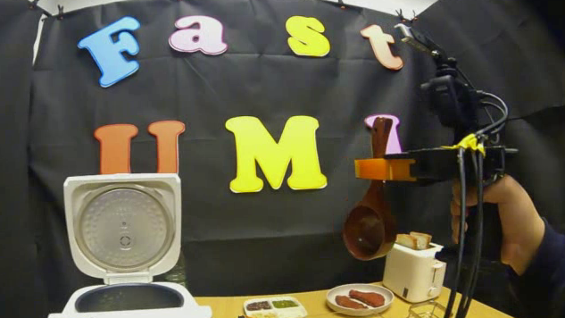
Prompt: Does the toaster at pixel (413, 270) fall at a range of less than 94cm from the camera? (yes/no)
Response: yes

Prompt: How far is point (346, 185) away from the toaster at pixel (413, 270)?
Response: Measured point to point, point (346, 185) and the toaster at pixel (413, 270) are 41.5cm apart.

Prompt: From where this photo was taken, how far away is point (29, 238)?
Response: Point (29, 238) is at a depth of 59.1cm.

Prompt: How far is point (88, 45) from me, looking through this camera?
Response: Point (88, 45) has a depth from the camera of 84.2cm.

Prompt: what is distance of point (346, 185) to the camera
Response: The camera's distance to point (346, 185) comes out to 96.7cm.

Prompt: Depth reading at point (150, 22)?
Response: As far as I can tell, point (150, 22) is 92.8cm from the camera.

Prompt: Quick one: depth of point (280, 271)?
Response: The z-distance from the camera to point (280, 271) is 86.7cm.

